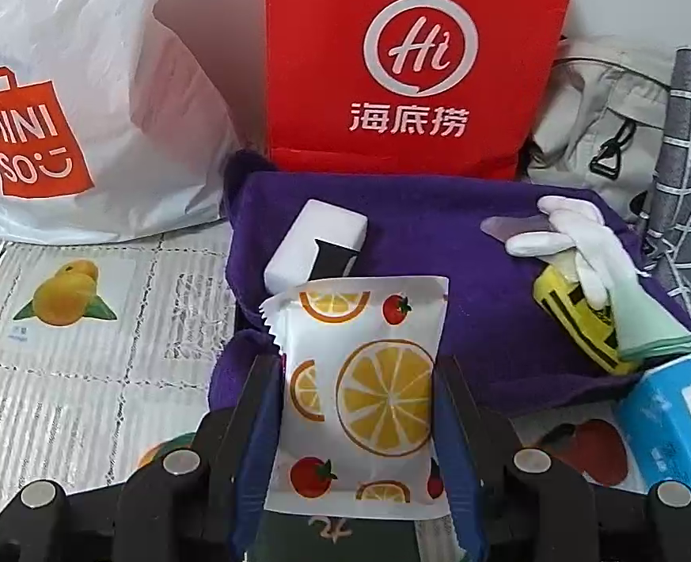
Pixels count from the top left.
Prompt: Is the purple towel near (x=442, y=251) nearer to the point the photo was taken from than the white orange-printed snack pouch near (x=363, y=393)? Reply YES or NO.
Response: NO

Prompt: From this vantage point, how far off is the red paper bag near (x=419, y=37), in millimeters?
Response: 316mm

Prompt: Judging from the image, how far is the white orange-printed snack pouch near (x=363, y=393) from the red paper bag near (x=419, y=37), in millimeters?
Response: 289mm

Prompt: What depth does the camera see pixel (x=492, y=506) at, in millimeters?
Response: 73mm

Prompt: Length of the straight line joining pixel (x=279, y=86) and the purple towel near (x=442, y=251), in millimeters?
Response: 187mm

Prompt: what depth is pixel (x=589, y=97) at
(in millimeters)
Response: 371mm

Prompt: I want to know how far pixel (x=534, y=495) is from the camera. (in millimeters)
Response: 72mm

Prompt: How far does pixel (x=589, y=97) sit from pixel (x=598, y=109), in millimeters?
Response: 21mm

